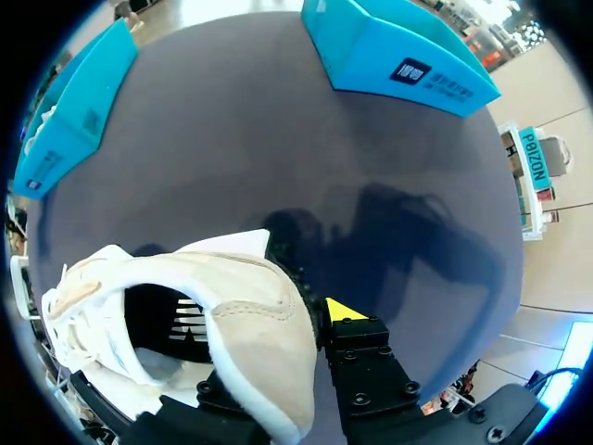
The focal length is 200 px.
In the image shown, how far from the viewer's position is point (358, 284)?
0.741ft

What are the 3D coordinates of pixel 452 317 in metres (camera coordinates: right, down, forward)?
(0.263, 0.165, 0.259)

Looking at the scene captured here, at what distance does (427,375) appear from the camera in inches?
9.57

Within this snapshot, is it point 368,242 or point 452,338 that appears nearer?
point 368,242

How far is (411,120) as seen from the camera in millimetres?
265

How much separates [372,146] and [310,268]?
0.595 ft

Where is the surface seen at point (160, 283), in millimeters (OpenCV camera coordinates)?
(-63, 23, 63)

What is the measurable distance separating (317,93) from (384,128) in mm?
113

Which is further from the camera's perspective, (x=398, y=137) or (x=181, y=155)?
(x=398, y=137)

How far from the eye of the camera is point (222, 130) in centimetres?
20.5

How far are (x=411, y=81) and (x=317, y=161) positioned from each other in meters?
0.215

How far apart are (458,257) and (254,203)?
0.337 meters

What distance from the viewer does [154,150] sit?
18.4cm

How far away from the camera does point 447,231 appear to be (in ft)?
0.866

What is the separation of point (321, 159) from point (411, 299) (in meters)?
0.230

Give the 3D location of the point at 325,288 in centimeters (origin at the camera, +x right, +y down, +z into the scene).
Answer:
(1.9, 7.0, 21.8)

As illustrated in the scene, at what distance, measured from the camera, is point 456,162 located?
0.283m

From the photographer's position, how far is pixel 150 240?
0.179m

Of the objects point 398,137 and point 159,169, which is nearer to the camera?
point 159,169

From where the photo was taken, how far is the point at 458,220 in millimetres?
272

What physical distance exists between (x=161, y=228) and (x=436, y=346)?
464 mm
